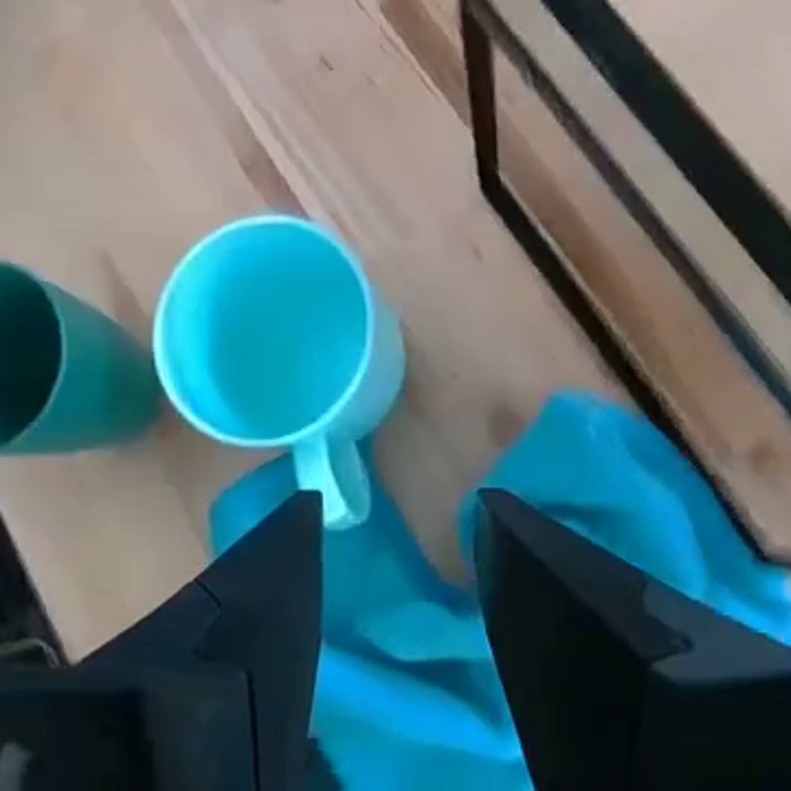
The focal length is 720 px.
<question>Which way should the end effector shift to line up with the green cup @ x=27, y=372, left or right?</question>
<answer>I'd say left.</answer>
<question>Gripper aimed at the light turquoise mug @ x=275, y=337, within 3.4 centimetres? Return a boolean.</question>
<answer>False</answer>
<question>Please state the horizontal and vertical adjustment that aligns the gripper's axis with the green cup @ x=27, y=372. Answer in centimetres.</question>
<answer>It's 16.4 centimetres left and 5.4 centimetres down in the gripper's frame.</answer>
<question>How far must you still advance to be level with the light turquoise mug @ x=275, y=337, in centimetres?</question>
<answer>About 23.6 centimetres along the axis.</answer>
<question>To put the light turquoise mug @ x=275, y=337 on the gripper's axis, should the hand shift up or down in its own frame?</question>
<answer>It's down.</answer>
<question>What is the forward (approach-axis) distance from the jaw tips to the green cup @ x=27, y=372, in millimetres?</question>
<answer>I'd say 230 millimetres.</answer>
